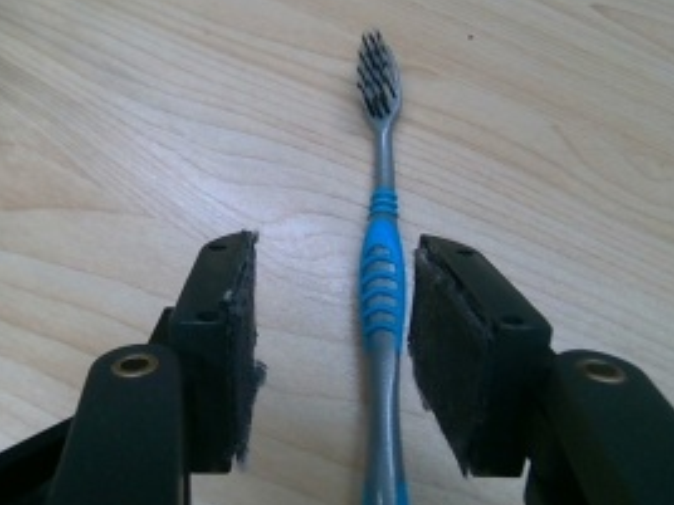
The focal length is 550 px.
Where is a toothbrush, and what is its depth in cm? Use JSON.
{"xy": [381, 272], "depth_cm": 15.0}
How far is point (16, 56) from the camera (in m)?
0.192
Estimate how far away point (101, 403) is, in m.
0.063
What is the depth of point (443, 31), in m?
0.200
